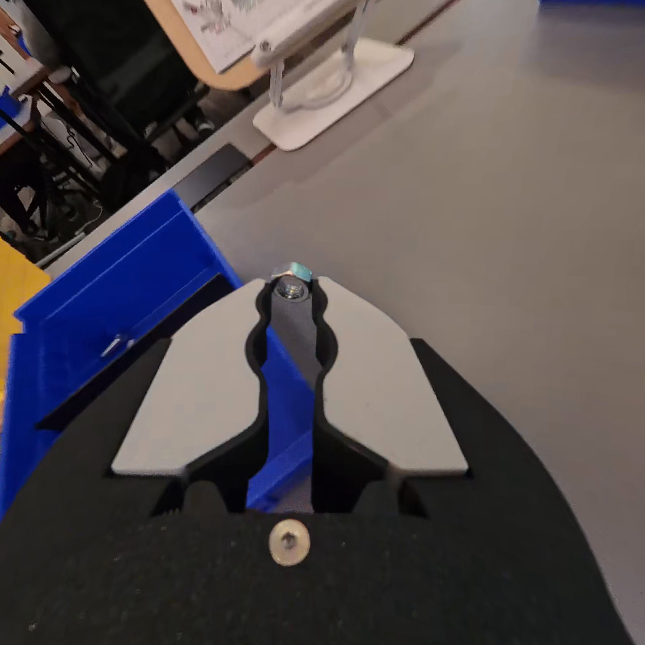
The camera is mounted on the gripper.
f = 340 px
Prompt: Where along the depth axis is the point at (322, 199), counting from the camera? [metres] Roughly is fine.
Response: 0.40m

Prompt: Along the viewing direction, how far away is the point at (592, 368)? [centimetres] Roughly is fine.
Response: 23cm

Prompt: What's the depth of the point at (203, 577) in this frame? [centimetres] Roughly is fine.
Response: 5cm

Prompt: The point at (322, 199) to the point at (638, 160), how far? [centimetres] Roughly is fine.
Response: 28cm

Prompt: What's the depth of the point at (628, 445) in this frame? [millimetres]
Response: 209mm

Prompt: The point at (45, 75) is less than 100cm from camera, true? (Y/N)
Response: N

